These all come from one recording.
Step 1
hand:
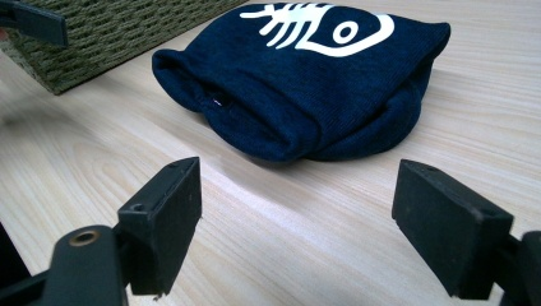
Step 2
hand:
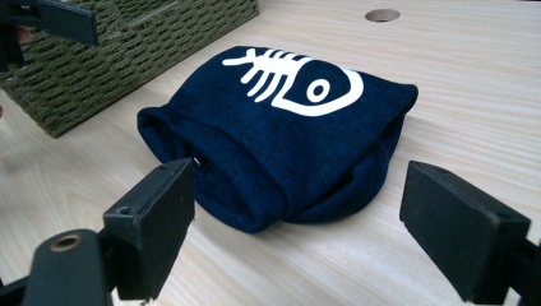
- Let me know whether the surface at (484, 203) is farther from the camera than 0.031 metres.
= Yes.
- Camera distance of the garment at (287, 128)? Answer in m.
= 0.210
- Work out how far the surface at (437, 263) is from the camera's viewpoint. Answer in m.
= 0.079
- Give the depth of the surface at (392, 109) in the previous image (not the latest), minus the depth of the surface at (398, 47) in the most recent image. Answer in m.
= -0.168
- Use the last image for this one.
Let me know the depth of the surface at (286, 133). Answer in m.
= 0.207
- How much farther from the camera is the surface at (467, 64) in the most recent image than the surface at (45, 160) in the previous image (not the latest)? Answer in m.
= 0.059
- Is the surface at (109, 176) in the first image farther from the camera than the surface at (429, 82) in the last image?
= No.
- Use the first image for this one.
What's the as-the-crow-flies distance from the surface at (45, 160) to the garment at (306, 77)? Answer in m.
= 0.230
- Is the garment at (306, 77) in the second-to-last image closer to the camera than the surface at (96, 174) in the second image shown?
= Yes.
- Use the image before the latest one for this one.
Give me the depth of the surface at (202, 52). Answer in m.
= 0.253
